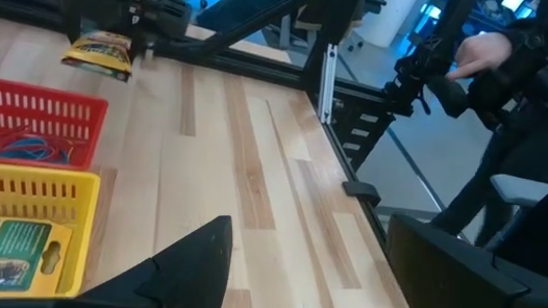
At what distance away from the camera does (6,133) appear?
352 millimetres

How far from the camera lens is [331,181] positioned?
498 millimetres

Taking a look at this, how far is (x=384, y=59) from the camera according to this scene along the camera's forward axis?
4065 mm

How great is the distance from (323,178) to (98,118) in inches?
11.85

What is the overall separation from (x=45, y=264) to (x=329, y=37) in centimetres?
56.3

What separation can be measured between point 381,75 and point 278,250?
3541 millimetres

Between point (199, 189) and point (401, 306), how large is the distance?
264mm

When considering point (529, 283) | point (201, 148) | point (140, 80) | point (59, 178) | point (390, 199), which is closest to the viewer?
point (529, 283)

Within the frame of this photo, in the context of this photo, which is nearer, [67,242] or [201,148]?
[67,242]

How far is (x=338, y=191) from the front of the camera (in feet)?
1.59

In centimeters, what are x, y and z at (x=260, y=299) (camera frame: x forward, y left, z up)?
(31.3, 1.2, -13.8)

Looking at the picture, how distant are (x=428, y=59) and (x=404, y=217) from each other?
680mm

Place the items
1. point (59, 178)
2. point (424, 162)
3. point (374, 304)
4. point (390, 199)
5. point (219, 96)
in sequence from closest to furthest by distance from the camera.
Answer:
point (59, 178), point (374, 304), point (219, 96), point (390, 199), point (424, 162)

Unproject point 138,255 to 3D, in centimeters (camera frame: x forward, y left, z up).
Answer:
(30.6, 12.4, -9.3)

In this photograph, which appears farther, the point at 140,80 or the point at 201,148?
the point at 140,80

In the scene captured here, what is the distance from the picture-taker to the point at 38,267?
0.26 m

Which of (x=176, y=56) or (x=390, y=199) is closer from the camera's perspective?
(x=176, y=56)

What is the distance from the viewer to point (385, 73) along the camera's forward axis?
3.66 m

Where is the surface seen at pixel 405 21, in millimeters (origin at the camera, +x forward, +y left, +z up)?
(4188, -1634, 1642)

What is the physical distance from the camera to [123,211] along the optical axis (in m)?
0.34

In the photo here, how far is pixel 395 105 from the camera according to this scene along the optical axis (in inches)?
30.51

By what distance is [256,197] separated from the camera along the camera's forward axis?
41.9cm

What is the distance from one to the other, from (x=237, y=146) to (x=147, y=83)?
17.7 cm
